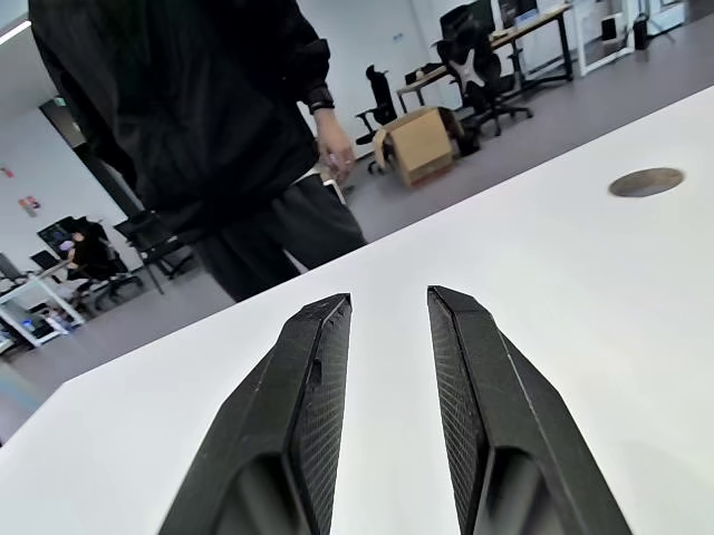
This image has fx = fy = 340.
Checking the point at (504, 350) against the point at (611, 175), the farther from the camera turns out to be the point at (611, 175).
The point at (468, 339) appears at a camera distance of 6.8 centimeters.
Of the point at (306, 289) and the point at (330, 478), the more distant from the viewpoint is the point at (306, 289).
